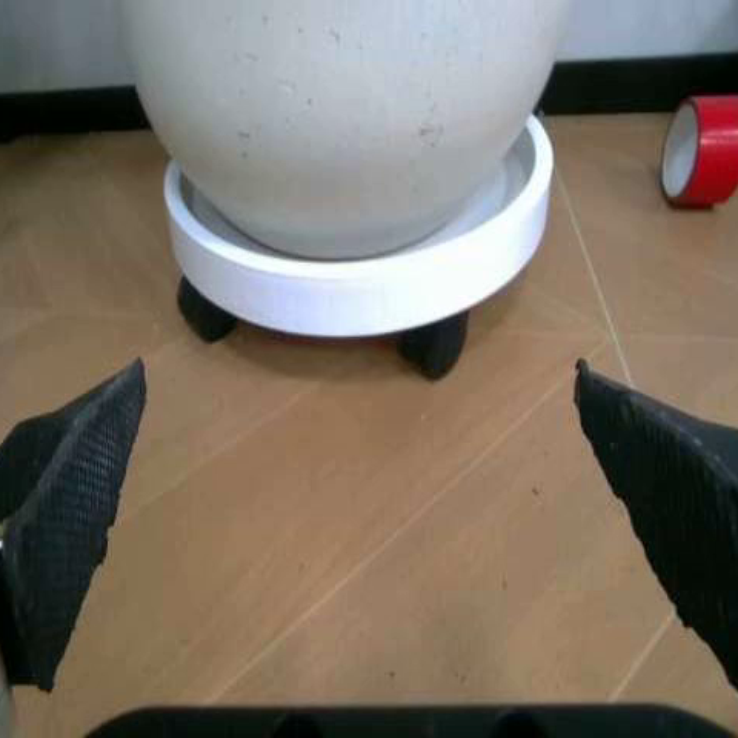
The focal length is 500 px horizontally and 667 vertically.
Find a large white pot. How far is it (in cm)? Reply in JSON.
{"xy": [335, 123], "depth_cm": 33.1}
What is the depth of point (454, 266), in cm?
39.9
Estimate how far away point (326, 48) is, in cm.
30.7
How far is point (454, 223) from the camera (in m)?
0.457
